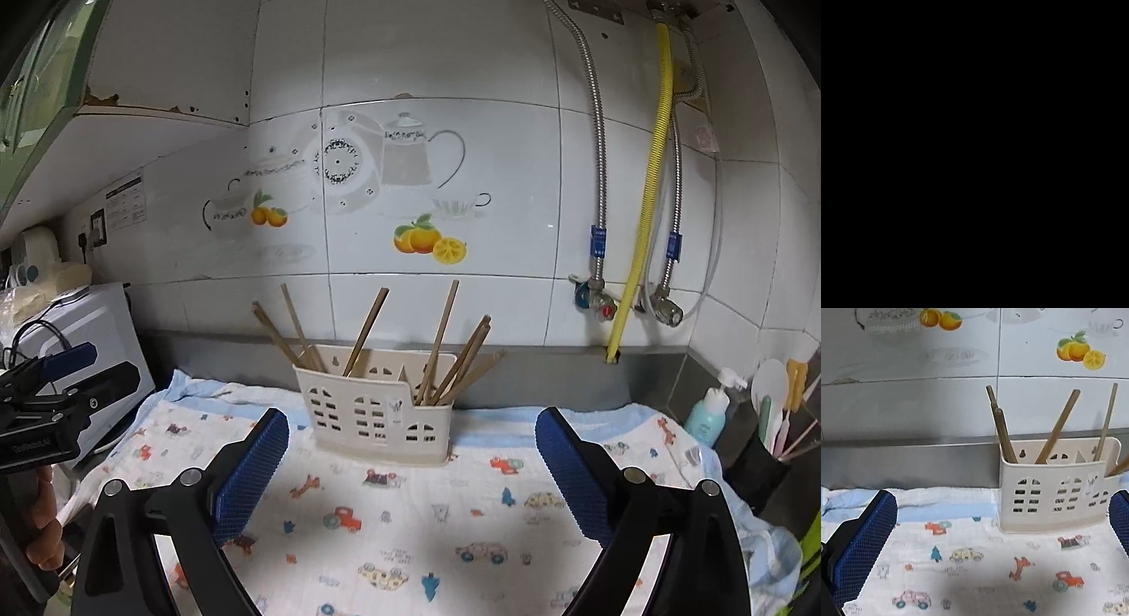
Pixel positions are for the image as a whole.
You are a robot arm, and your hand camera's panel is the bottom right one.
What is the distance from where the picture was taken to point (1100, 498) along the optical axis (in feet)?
1.294

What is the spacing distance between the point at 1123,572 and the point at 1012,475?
232 mm

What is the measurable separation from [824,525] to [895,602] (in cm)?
20.6

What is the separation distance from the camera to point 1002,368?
410 mm

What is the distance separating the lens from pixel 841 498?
1.495 feet

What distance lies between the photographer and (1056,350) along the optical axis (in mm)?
399

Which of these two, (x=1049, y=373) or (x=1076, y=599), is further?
(x=1049, y=373)

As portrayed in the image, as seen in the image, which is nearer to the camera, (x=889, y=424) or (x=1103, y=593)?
(x=1103, y=593)

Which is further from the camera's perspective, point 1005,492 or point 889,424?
point 889,424

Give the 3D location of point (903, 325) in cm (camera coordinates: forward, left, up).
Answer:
(35.7, 11.4, 20.3)

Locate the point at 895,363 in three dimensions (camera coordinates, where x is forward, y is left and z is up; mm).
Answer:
(390, 131, 152)

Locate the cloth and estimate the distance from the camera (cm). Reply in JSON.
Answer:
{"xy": [983, 603], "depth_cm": 31.8}

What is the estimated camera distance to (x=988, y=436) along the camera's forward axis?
47.3cm

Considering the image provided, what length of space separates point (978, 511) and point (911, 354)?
28.8cm

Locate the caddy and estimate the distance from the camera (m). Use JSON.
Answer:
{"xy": [1058, 499], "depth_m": 0.381}

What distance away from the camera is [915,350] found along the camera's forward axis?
0.381 meters

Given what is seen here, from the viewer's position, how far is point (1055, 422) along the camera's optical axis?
474 mm

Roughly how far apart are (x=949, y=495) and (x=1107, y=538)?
0.285 m

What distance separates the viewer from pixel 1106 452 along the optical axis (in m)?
0.407
